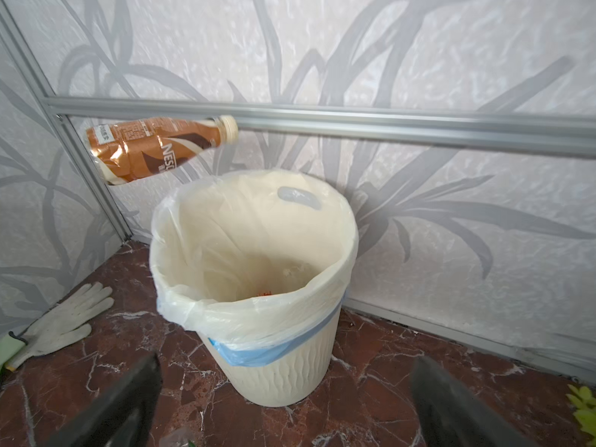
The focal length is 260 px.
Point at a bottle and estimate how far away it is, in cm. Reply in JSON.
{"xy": [139, 148], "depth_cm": 27.3}
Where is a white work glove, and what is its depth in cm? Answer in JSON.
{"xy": [58, 329], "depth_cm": 58.2}
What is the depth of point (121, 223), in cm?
82.8
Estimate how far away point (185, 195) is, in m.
0.38
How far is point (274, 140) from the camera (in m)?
0.46
